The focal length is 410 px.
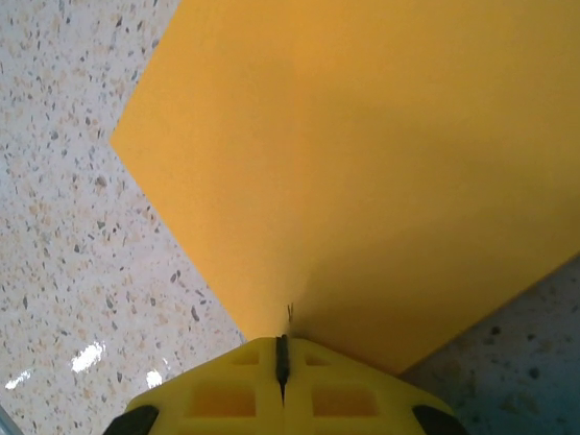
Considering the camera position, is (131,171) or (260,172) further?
(131,171)

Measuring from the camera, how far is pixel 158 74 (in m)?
0.107

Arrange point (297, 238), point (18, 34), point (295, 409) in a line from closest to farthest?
point (295, 409)
point (297, 238)
point (18, 34)

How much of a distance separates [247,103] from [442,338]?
0.063 m

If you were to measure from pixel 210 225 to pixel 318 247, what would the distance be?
0.031 metres

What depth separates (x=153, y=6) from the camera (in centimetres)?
10.5

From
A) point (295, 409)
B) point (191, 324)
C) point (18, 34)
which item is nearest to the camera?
point (295, 409)

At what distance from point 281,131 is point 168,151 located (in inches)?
1.42

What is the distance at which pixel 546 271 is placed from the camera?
0.217 feet

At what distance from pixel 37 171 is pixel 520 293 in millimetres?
155

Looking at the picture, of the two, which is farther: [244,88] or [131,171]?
[131,171]

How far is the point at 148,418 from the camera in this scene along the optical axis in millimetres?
59

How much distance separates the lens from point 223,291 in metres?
0.104

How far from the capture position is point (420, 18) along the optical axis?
2.78 inches

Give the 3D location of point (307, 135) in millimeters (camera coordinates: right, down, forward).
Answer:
(4, -17, 85)

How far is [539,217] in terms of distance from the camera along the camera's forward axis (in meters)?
0.066

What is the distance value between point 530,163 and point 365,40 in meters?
0.036

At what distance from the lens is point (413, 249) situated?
0.077 m

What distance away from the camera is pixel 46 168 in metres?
0.142

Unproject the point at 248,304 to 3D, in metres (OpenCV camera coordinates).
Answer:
(-0.010, 0.021, 0.100)

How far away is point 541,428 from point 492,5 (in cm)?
7.0

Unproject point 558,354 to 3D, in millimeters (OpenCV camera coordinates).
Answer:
(43, 22, 67)

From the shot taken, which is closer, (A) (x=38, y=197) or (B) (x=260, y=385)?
(B) (x=260, y=385)
